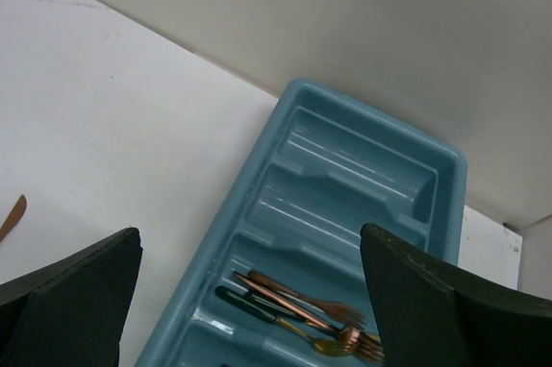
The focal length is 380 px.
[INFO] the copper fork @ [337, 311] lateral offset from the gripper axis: right by 3.9 inches
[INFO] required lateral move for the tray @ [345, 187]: right
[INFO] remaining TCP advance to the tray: 9.8 inches
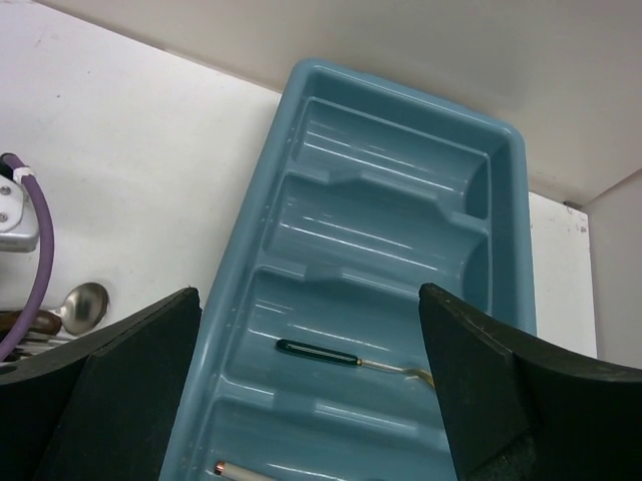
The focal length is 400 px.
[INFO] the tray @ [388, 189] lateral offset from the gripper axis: right by 3.1 inches
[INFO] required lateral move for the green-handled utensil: left
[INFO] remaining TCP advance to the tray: 9.5 inches
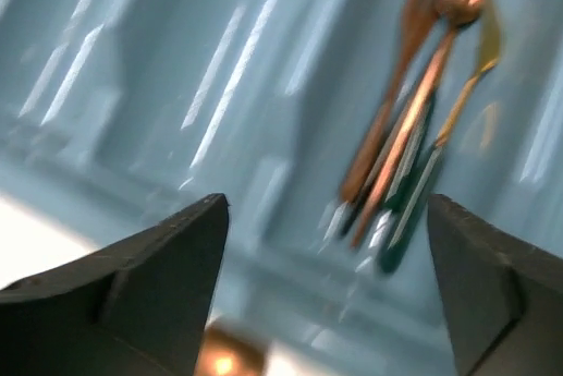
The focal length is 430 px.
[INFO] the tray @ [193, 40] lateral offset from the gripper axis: left by 3.6 inches
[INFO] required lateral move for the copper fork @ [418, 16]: right
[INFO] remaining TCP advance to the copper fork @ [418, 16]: 6.0 inches
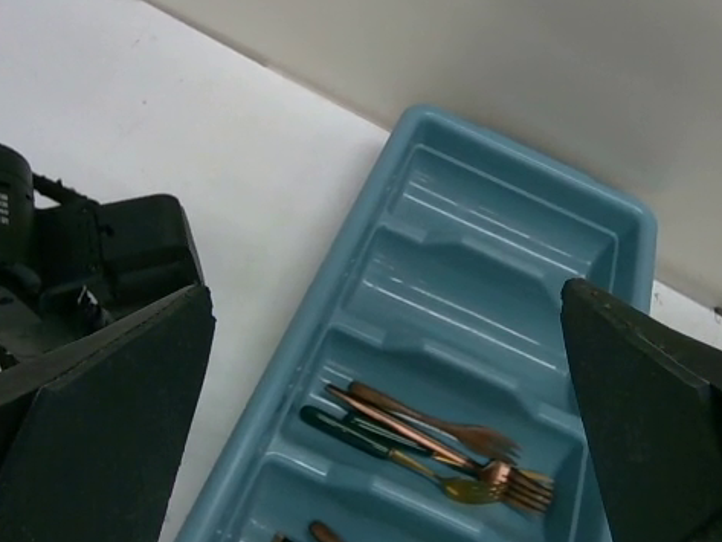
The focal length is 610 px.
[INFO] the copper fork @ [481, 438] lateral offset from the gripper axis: right by 2.8 inches
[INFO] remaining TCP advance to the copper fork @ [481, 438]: 4.3 inches
